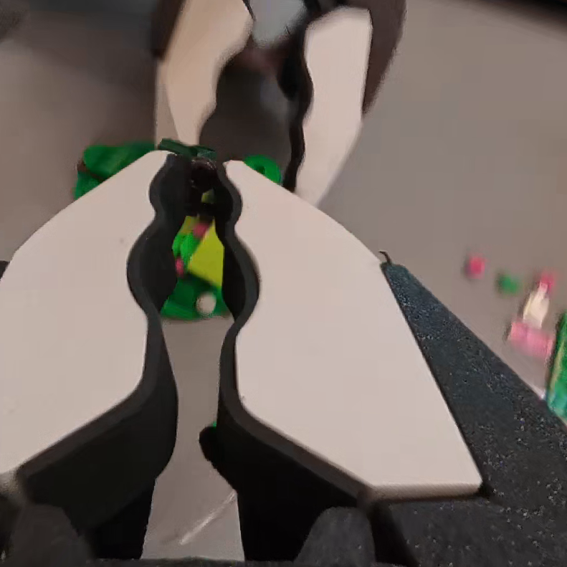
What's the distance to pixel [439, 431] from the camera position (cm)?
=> 7.5cm.
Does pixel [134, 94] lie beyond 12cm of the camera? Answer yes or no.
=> yes
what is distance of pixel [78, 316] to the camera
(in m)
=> Close to 0.081m.
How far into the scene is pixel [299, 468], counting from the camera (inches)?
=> About 2.7in.
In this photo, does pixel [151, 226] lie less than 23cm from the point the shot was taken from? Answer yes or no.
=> yes
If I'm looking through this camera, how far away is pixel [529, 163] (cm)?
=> 32.4cm from the camera.
